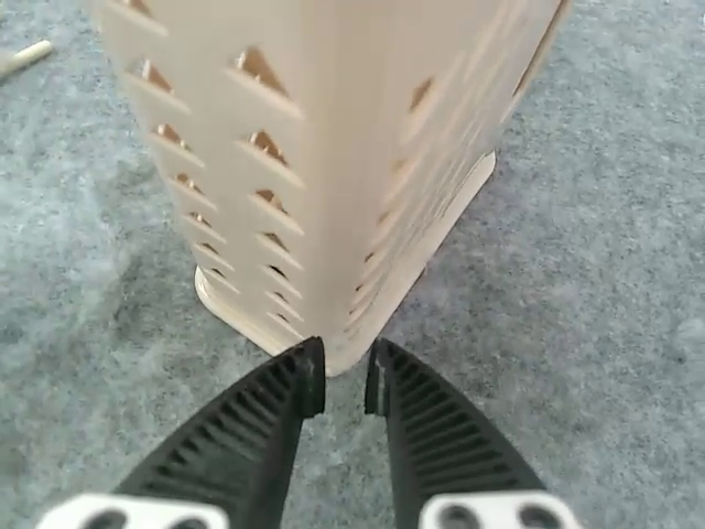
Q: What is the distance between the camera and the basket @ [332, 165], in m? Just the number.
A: 0.08
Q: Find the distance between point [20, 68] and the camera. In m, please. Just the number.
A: 0.23
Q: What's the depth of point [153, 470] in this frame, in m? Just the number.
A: 0.08
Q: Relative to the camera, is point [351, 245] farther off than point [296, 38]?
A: Yes
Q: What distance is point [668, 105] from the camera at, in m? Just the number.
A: 0.24
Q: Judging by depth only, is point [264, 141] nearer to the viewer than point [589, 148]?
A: Yes
